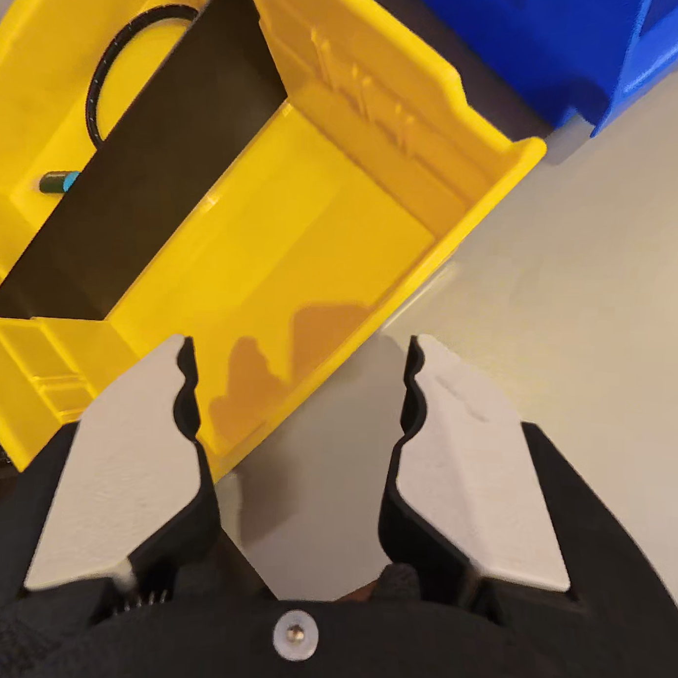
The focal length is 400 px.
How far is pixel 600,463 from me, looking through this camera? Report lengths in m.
Roughly 0.209 m from the viewpoint.
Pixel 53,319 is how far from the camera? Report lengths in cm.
Around 22.1 cm.
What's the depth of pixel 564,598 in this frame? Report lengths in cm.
The depth is 5.9 cm.
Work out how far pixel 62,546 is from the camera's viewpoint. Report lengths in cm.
Close to 5.8 cm.
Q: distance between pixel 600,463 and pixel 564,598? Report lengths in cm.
Roughly 18.0 cm in a straight line.
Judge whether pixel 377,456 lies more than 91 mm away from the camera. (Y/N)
Y
